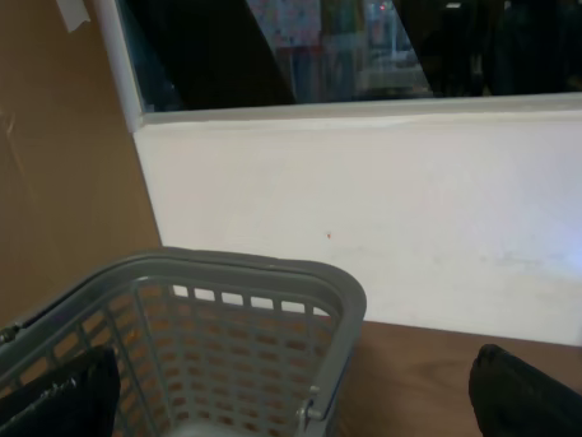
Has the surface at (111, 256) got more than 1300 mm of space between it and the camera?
no
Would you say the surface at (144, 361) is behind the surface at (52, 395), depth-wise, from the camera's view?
yes
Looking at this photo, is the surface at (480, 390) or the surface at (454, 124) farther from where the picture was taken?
the surface at (454, 124)
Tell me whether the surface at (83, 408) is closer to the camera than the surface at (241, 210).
yes
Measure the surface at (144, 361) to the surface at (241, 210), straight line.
about 311 mm
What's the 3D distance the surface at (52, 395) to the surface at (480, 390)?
about 86 mm
